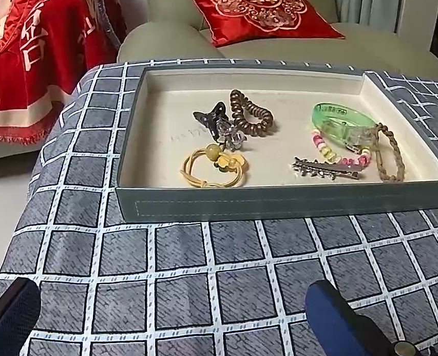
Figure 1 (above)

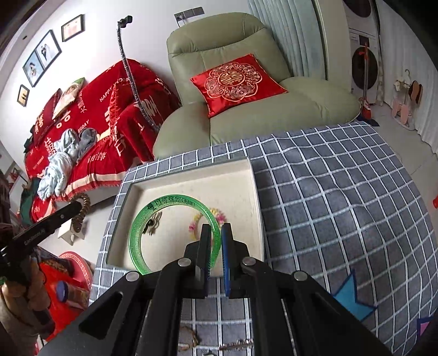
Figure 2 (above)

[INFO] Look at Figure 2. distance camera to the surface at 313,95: 59.0 cm
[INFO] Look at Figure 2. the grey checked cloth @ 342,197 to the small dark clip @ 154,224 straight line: 36.2 cm
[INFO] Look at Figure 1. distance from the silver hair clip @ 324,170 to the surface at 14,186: 112.4 cm
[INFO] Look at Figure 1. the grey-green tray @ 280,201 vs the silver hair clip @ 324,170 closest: the grey-green tray
